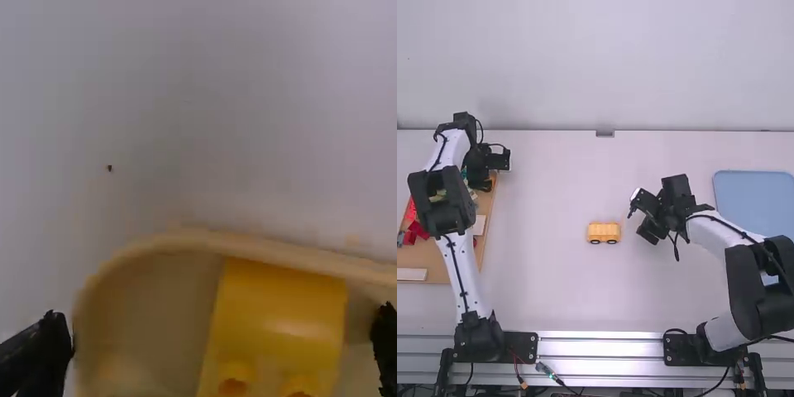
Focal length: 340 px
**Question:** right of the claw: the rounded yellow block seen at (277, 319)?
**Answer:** yes

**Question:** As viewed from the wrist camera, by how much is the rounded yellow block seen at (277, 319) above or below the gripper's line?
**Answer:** 1.5 cm up

